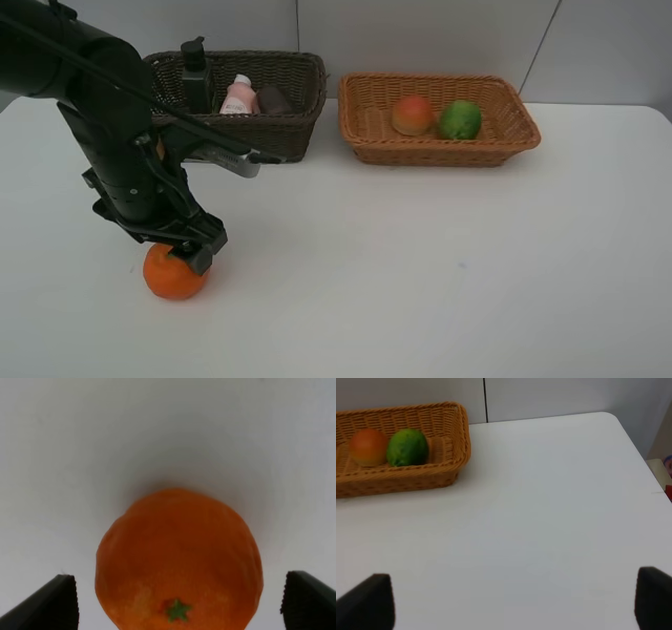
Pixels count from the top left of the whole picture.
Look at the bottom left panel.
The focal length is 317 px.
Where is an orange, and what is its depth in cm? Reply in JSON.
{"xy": [178, 556], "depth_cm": 12.5}
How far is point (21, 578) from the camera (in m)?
0.193
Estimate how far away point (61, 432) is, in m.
0.162
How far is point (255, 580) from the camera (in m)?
0.133
